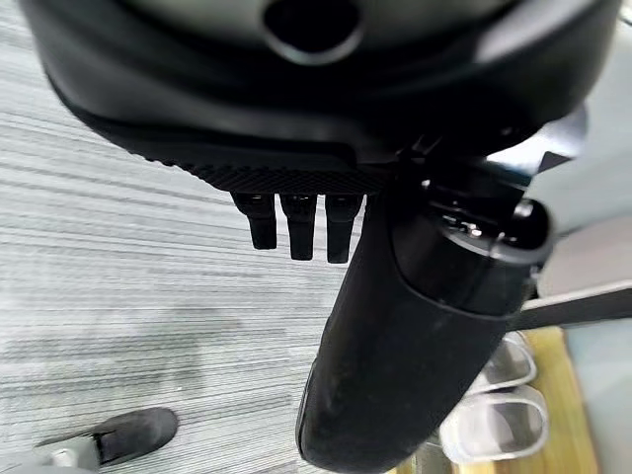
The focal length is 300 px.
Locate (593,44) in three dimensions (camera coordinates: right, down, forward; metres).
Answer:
(0.038, -0.030, 0.044)

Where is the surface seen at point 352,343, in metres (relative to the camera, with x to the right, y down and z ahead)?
(0.005, 0.022, 0.069)

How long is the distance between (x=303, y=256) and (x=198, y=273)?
1.502 ft

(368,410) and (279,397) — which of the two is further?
(279,397)

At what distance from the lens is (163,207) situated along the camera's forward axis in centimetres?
58.0

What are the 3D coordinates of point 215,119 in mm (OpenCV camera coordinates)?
(-21, -23, 55)

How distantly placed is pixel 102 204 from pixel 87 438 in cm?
36.8

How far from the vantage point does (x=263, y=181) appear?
0.272ft

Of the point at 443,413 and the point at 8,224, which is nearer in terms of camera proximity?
the point at 443,413

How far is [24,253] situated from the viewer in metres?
0.462

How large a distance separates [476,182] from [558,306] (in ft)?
1.128

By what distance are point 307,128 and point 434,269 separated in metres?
0.035

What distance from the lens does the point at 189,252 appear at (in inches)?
22.79

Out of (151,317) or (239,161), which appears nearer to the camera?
(239,161)

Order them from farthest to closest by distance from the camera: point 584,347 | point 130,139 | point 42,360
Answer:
point 584,347
point 42,360
point 130,139

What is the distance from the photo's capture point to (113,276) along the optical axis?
0.510 m

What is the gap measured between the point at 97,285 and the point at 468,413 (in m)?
0.608

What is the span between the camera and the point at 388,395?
0.232 ft

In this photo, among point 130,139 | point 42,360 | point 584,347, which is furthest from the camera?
point 584,347

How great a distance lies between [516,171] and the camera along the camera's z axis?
0.200 feet

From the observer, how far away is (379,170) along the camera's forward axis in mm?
67

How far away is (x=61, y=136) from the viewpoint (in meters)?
0.533
